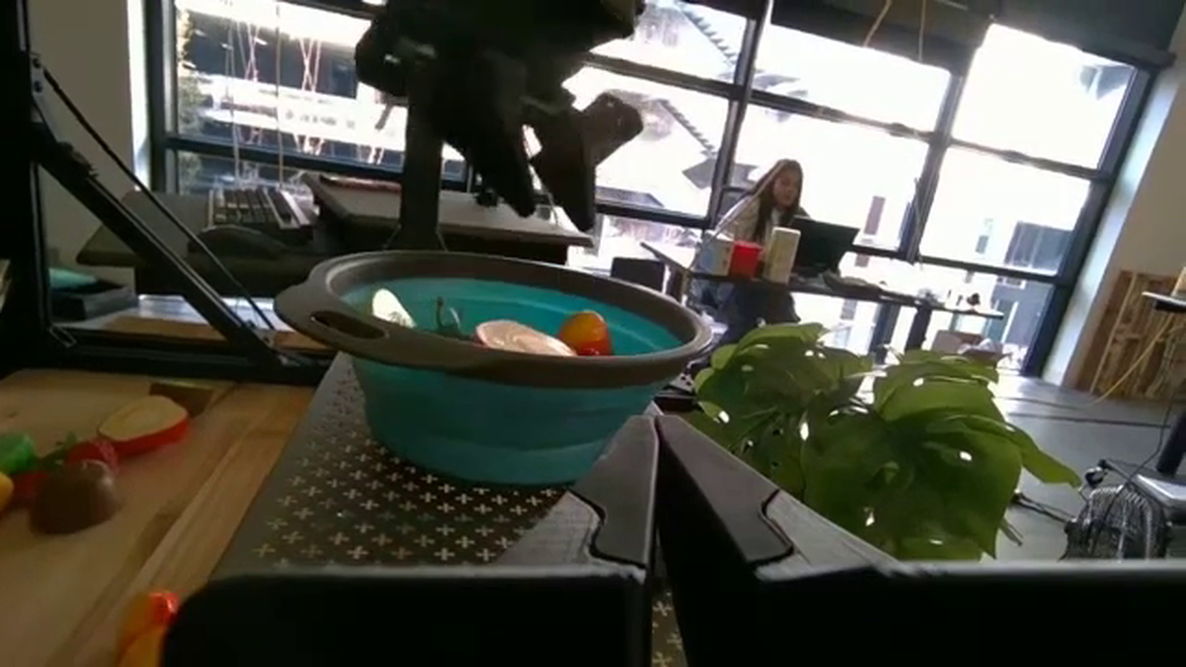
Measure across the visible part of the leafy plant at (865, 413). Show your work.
True size ≈ 15.0 cm
Opposite edges: (748, 335), (1006, 507)
Apparent size = √((1006 - 748)² + (507 - 335)²) = 310 px
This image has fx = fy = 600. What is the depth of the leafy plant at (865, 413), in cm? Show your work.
Depth = focal length × true size / apparent size = 600 × 15.0 / 310 = 29.0 cm
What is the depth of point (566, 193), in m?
0.36
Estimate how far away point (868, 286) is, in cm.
276.7
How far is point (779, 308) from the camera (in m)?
2.66
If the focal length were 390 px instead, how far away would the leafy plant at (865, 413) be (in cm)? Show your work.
Depth = focal length × true size / apparent size = 390 × 15.0 / 310 = 18.9 cm
